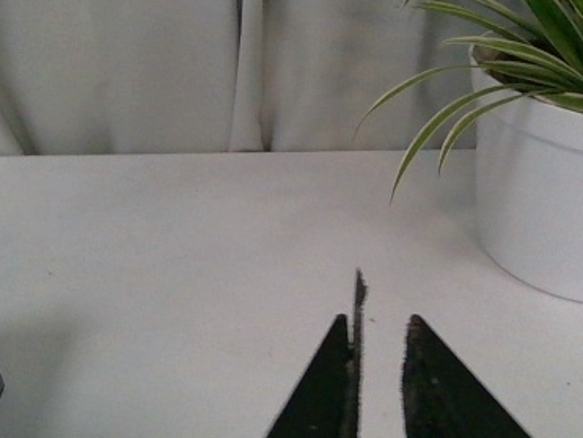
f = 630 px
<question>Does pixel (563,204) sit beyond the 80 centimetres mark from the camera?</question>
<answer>No</answer>
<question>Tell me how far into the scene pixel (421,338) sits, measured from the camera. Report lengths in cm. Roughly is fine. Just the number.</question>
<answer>9</answer>
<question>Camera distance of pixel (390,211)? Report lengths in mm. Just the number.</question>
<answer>487</answer>
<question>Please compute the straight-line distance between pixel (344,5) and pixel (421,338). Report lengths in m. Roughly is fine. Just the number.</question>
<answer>0.43</answer>
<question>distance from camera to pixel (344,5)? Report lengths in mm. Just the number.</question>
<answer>483</answer>
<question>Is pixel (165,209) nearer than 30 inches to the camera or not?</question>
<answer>Yes</answer>
